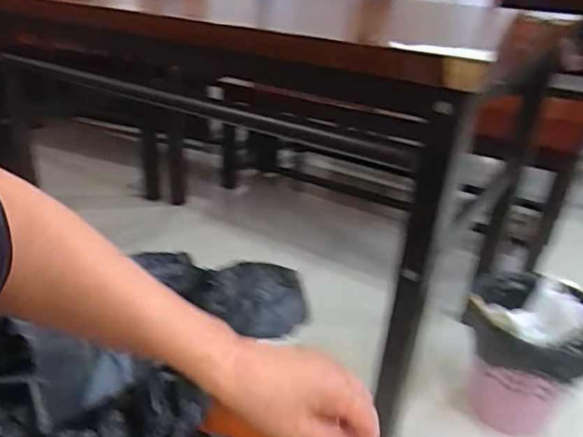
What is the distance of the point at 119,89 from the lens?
3.562 feet

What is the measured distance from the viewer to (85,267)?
12.27 inches

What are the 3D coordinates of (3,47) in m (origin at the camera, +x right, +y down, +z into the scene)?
(-0.712, -0.424, 1.273)

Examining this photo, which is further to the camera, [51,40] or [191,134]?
[191,134]

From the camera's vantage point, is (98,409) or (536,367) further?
(536,367)

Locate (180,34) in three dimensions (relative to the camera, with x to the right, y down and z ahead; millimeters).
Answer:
(-195, -323, 919)

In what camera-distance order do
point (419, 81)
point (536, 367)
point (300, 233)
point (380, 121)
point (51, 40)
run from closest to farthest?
point (419, 81) → point (380, 121) → point (536, 367) → point (51, 40) → point (300, 233)

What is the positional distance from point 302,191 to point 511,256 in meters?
0.81

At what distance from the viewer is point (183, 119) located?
2.56m

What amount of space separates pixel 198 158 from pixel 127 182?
0.38 meters

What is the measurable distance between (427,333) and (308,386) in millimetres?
1127

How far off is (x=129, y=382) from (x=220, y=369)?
0.23m

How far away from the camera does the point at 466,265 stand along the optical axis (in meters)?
1.58

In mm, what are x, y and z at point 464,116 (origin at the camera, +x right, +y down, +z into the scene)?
(220, -130, 690)

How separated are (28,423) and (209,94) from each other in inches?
24.22

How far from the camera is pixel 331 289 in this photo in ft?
5.12

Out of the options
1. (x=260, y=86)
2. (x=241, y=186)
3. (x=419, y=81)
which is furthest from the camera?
(x=241, y=186)

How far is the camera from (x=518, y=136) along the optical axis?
1.39 m

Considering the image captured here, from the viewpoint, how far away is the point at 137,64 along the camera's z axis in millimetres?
1029

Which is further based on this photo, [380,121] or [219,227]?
[219,227]

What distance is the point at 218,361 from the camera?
339 mm

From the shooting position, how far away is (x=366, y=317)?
140.7cm

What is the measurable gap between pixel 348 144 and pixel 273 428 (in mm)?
545
